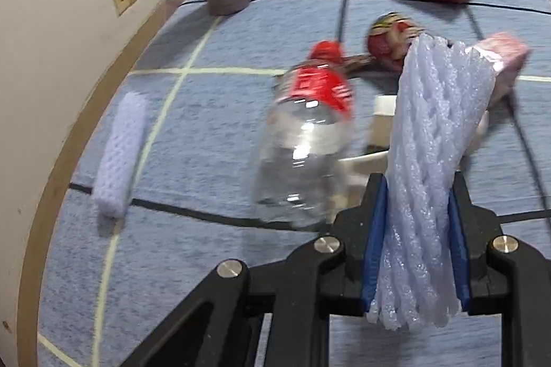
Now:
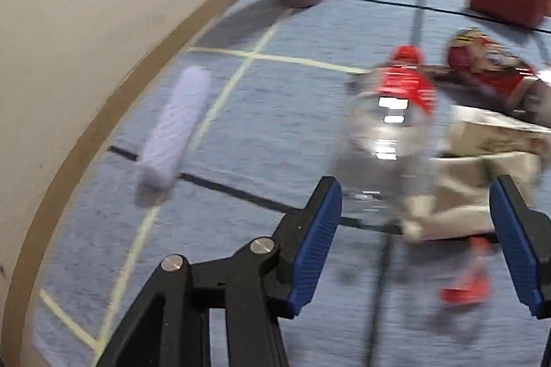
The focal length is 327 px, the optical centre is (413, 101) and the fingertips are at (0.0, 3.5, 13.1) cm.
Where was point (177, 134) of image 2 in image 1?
[121, 163]
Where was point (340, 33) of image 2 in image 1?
[267, 36]
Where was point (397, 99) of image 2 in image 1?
[308, 101]
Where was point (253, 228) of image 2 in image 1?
[199, 243]
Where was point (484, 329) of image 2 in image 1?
[427, 318]
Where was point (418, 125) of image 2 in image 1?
[337, 122]
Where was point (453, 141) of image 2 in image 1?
[374, 133]
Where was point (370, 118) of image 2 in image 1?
[289, 122]
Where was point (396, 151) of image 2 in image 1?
[318, 151]
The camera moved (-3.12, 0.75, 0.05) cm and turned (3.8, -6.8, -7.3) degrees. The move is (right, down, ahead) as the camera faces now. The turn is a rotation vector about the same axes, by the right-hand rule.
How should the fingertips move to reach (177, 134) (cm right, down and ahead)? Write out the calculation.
Same point in image 1: (121, 163)
Lens distortion: noticeable, but triangulation still works here
With the camera's turn undone = (121, 163) rotated by (-3.8, 6.8, 7.3) degrees = (176, 147)
Parallax in y = 147 - 134 = 13 px
Pixels from centre = 147 - 101 = 46 px
Depth = (focal length * move down - pixels from centre * move ahead) / parallax = (327 * 0.75 - 46 * 0.05) / 13 = (245.25 - 2.3) / 13 = 242.95 / 13 = 18.7 cm
Right of the camera ≈ -16.8 cm
Down from the camera ≈ 2.3 cm
From the fingertips = (right, down, depth) - fingertips = (-16.8, 2.3, 18.7) - (0.0, 3.5, 13.1) = (-16.8, -1.2, 5.6) cm
Between the fingers? no
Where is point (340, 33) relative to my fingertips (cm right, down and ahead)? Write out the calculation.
Same point in image 1: (267, 36)
Lens distortion: too large to triangulate
Estimated depth ≈ 35.0 cm
Right of the camera ≈ -8.1 cm
Down from the camera ≈ -7.5 cm
From the fingertips = (right, down, depth) - fingertips = (-8.1, -7.5, 35.0) - (0.0, 3.5, 13.1) = (-8.1, -11.0, 21.9) cm
Between the fingers? no
